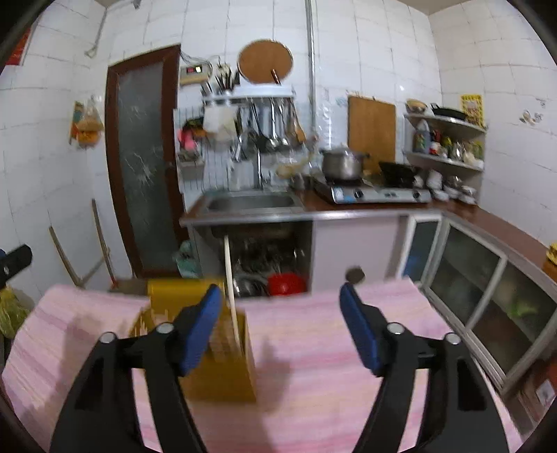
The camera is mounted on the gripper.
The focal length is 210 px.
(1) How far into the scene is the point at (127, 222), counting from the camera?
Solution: 143.9 cm
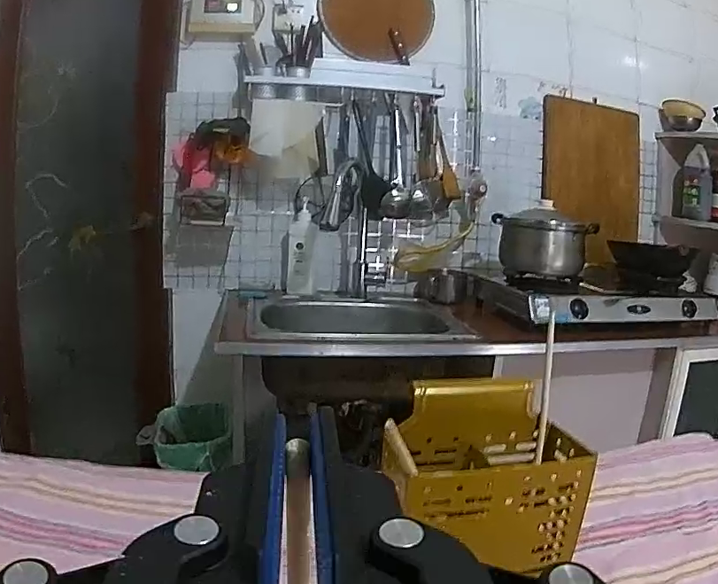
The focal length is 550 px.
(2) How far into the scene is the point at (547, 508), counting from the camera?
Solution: 36.2 cm
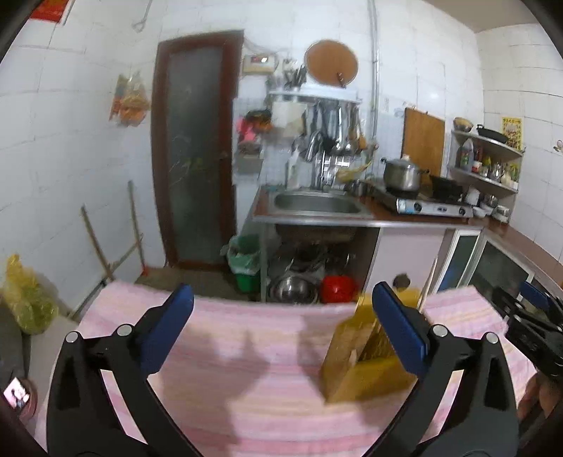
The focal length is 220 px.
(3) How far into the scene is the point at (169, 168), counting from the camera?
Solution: 140.5 cm
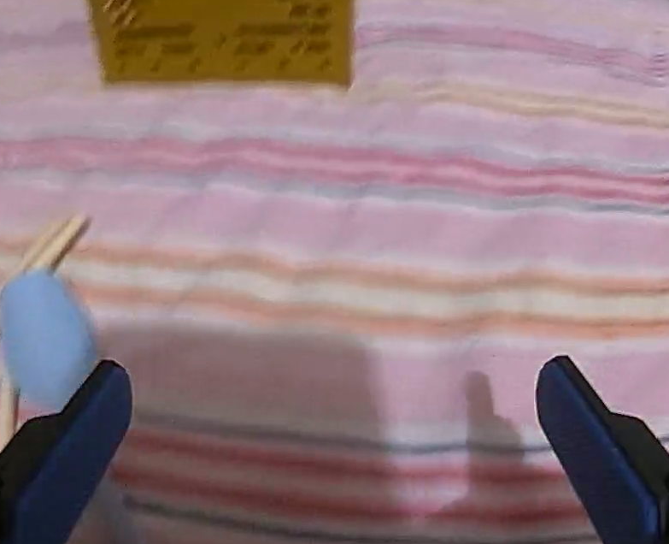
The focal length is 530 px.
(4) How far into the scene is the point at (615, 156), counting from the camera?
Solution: 22.9 cm
